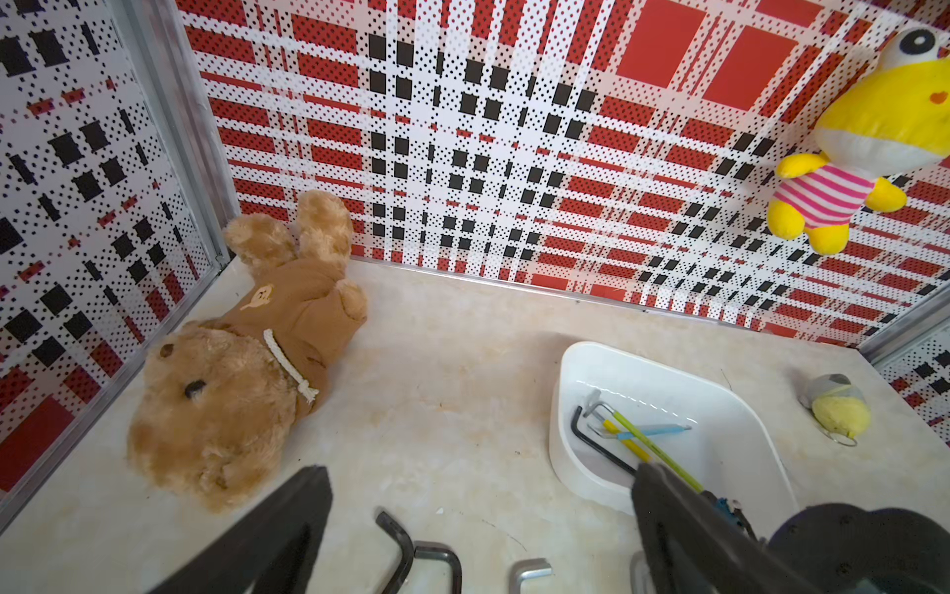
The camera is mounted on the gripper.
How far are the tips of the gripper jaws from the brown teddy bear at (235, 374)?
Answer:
26 cm
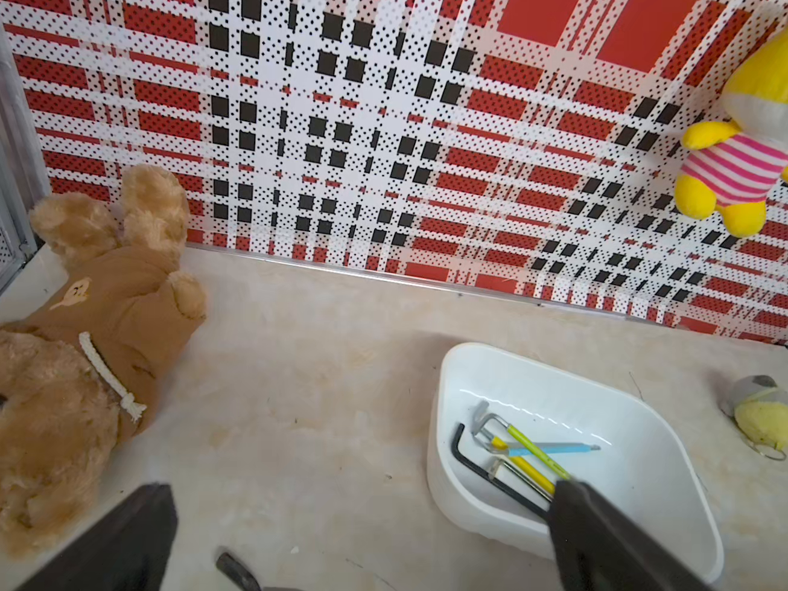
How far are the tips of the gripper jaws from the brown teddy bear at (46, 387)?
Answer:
27 cm
